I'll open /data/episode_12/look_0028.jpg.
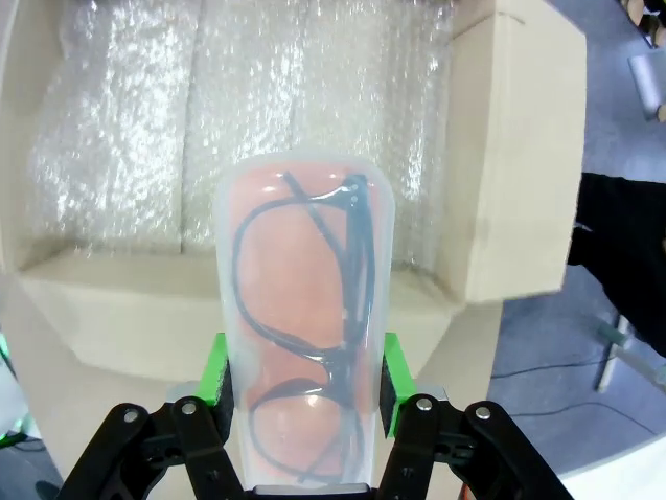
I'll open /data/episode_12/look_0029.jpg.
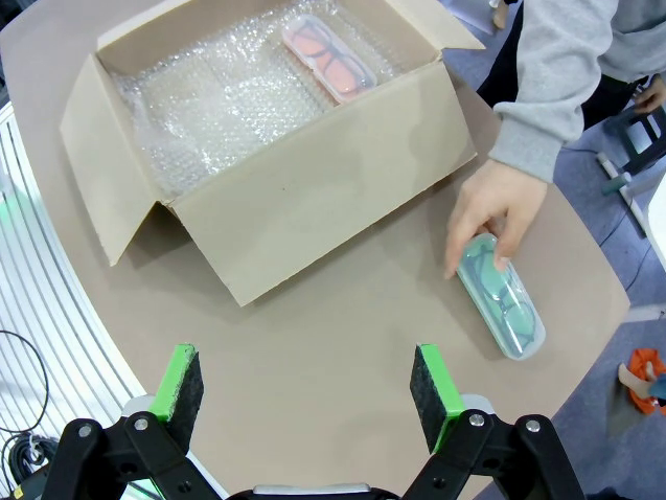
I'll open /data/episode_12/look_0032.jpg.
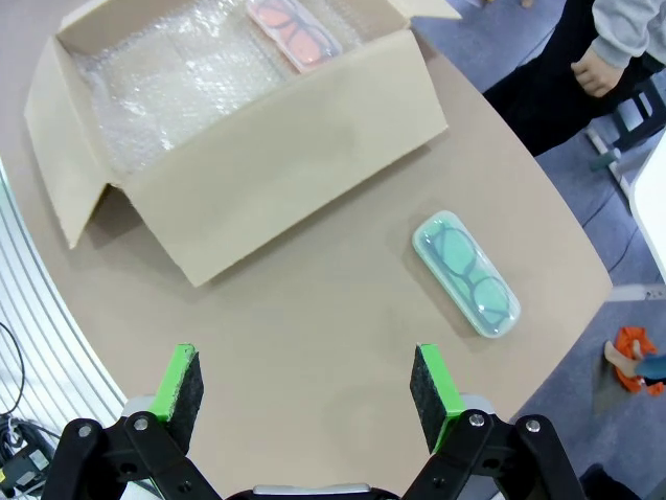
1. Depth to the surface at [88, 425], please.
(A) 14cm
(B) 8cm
(B) 8cm
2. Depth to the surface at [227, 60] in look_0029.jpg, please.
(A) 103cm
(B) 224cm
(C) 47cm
(C) 47cm
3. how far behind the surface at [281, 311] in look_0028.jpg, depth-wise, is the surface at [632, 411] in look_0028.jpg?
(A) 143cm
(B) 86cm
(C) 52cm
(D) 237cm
(A) 143cm
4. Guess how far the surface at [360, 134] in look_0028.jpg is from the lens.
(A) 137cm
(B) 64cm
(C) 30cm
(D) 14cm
(C) 30cm
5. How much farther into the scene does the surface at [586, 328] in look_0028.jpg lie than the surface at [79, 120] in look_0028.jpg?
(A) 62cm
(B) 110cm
(B) 110cm
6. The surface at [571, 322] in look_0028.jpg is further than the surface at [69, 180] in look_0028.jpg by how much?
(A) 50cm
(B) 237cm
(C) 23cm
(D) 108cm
(D) 108cm
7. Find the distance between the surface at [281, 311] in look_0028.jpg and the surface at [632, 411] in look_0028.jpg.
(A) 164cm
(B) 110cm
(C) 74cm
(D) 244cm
(D) 244cm
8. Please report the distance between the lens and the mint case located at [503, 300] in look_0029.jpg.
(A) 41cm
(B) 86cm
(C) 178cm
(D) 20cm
(A) 41cm
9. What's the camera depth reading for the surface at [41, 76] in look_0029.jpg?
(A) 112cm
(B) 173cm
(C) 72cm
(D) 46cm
(D) 46cm
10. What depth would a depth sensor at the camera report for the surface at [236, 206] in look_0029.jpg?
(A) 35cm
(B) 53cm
(A) 35cm
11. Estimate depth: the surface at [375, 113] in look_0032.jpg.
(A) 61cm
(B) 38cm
(B) 38cm
